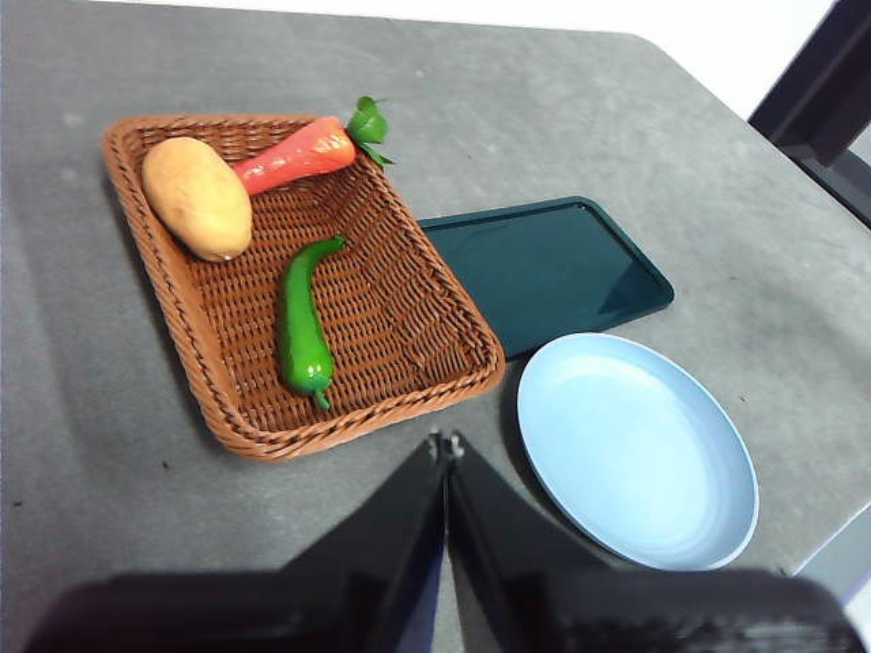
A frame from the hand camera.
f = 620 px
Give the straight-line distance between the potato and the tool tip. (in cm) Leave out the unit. 34.0
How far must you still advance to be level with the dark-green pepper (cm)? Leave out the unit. 26.6
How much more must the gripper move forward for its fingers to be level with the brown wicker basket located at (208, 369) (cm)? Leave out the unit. 19.5
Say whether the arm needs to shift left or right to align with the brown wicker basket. left
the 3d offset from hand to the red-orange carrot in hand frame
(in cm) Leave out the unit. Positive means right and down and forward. -11.7, -3.0, +38.7
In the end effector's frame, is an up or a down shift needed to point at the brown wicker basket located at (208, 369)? down
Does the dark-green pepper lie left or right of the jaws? left
